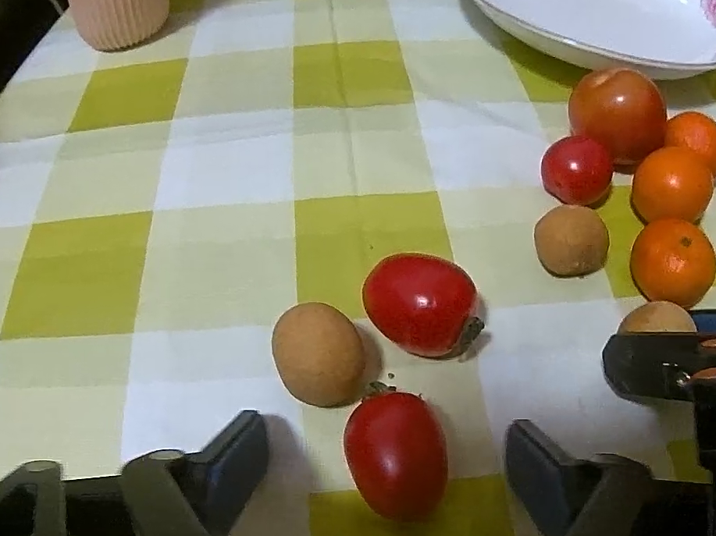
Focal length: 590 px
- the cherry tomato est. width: 2.9 cm
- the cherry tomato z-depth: 14.4 cm
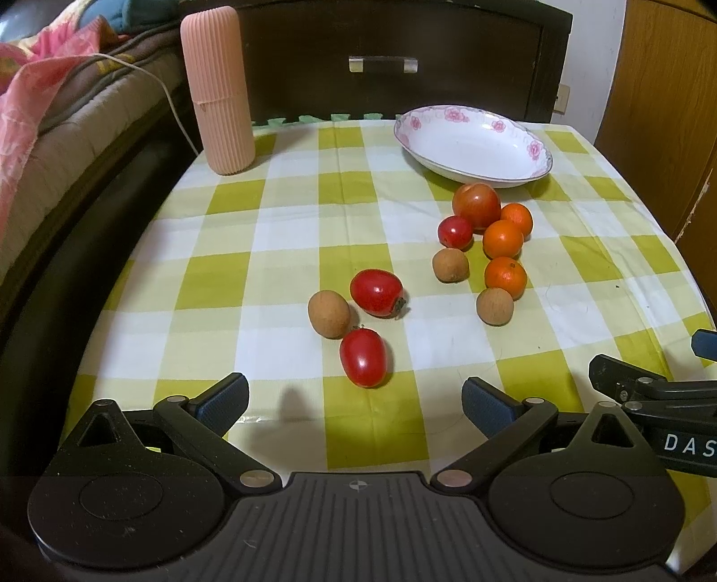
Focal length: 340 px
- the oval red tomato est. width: 2.9 cm
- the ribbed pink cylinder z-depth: 25.8 cm
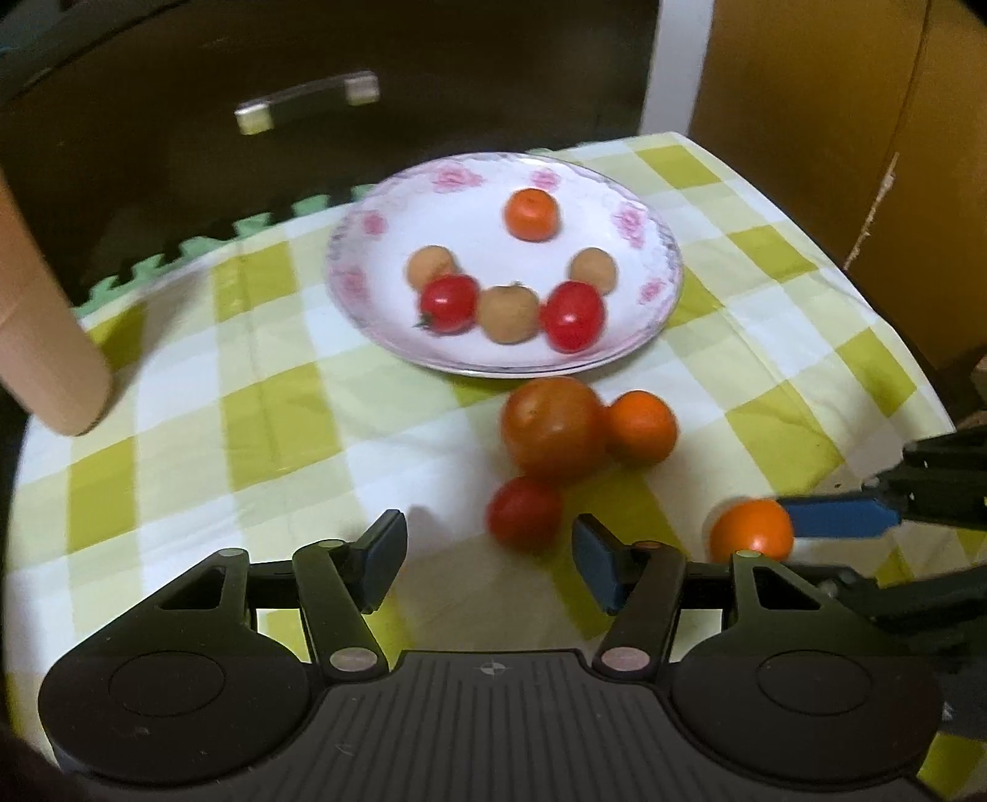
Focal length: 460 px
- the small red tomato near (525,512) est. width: 2.8 cm
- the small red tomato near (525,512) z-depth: 16.4 cm
